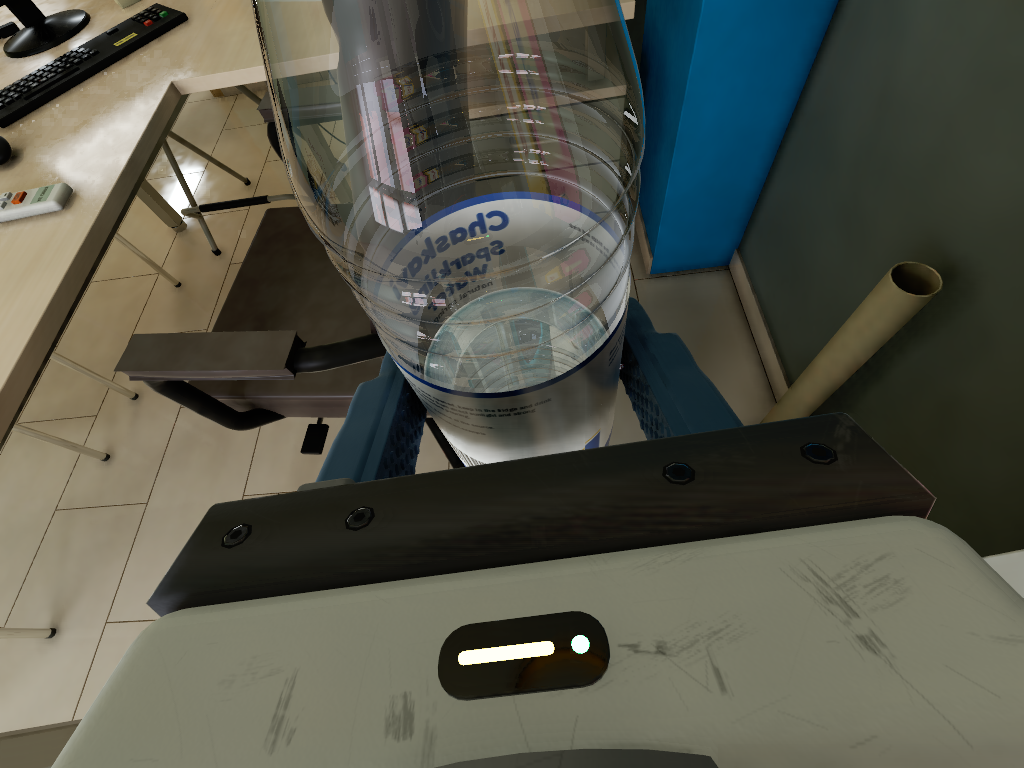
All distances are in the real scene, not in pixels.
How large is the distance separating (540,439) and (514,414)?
0.02 m

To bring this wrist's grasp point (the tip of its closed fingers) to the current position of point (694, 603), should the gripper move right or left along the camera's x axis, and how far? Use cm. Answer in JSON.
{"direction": "right", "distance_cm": 2.0}

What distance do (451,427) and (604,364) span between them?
0.04m

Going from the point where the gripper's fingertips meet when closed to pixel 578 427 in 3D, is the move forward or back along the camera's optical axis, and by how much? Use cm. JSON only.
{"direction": "back", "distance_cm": 3.5}

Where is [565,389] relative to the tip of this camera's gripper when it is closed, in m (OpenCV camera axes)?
(0.011, 0.017, -0.058)

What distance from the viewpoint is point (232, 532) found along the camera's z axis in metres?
0.07

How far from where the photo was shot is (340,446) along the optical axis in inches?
4.36

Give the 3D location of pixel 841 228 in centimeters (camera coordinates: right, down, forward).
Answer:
(63.6, -30.0, 88.6)

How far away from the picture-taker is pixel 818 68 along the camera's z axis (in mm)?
908

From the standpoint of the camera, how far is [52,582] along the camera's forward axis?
1.22 metres

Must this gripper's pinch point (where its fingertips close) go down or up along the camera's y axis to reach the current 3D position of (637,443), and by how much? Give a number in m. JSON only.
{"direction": "down", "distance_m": 0.025}

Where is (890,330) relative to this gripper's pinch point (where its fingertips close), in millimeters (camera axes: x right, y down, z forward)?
(563, -64, 521)

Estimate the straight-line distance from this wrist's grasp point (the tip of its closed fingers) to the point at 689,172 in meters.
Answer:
1.17

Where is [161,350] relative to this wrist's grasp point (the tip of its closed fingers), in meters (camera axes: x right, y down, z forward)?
(-0.456, -0.028, 0.432)

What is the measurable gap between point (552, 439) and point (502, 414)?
0.078ft

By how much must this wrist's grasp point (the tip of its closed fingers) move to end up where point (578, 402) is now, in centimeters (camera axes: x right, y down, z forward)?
(1.5, 2.0, -4.8)

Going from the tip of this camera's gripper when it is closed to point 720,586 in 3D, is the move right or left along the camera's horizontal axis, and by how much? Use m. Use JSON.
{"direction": "right", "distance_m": 0.023}

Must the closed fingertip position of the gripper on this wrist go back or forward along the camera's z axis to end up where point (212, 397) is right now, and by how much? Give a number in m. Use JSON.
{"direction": "forward", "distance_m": 0.583}

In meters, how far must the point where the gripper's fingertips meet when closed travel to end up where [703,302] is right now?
1.36

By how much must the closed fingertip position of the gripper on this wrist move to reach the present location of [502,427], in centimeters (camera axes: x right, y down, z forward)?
(-0.4, 2.6, -4.8)
